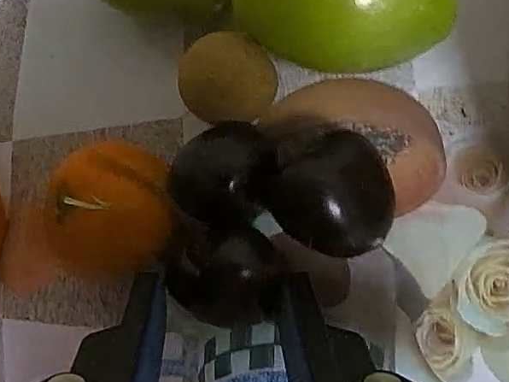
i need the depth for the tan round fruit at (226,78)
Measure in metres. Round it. The camera is 0.12 metres from the tan round fruit at (226,78).
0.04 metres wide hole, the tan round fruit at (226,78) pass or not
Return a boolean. true
